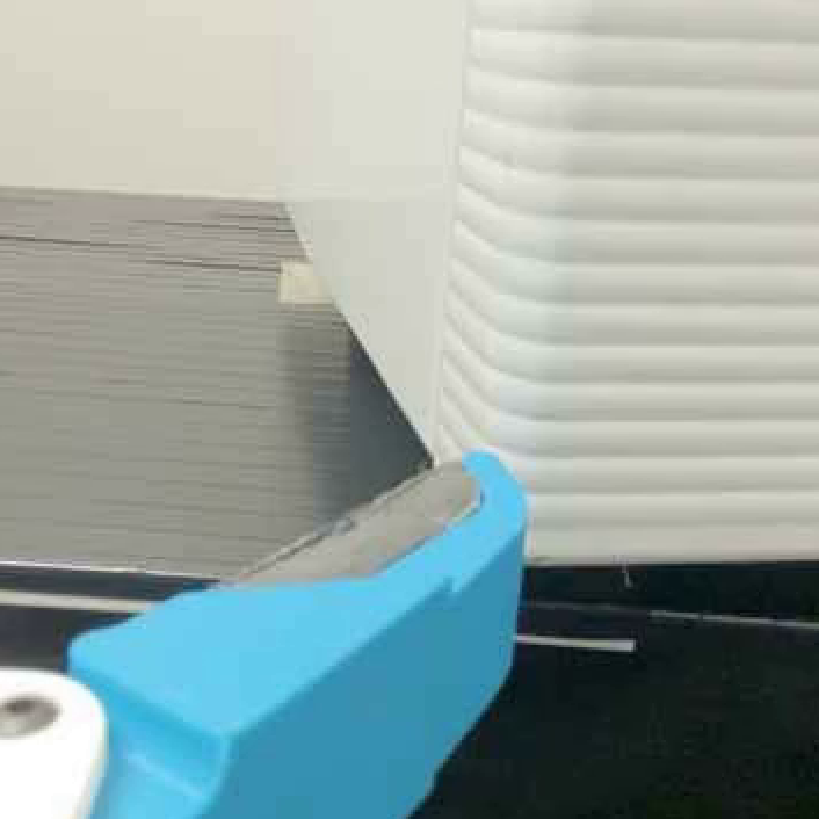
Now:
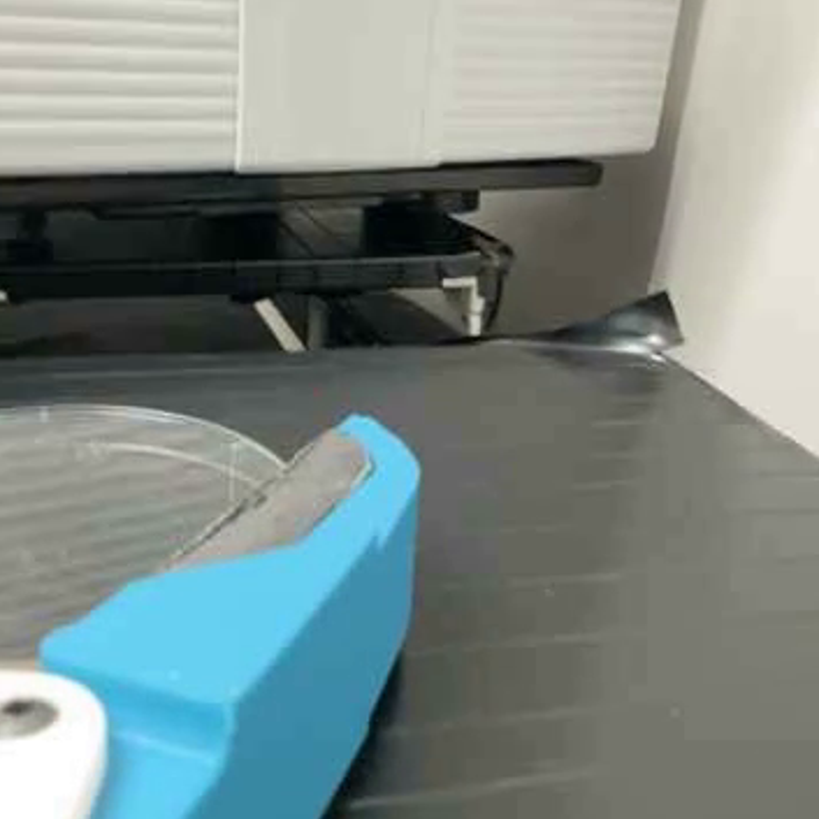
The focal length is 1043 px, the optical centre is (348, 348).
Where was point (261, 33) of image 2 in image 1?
out of view
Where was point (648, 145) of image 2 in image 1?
out of view
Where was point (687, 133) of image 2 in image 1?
out of view
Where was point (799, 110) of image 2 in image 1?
out of view
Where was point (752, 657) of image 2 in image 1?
out of view
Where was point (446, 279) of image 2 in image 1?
out of view
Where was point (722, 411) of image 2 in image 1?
out of view
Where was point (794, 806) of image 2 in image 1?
out of view
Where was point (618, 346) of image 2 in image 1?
out of view
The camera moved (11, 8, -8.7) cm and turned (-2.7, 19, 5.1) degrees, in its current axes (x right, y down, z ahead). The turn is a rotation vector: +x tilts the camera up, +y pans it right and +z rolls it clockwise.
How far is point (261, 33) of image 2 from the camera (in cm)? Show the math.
In image 1: out of view, so can't triangulate
Estimated depth ~ 33.8 cm
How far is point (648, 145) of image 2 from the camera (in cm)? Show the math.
In image 1: out of view, so can't triangulate
Estimated depth ~ 45.0 cm
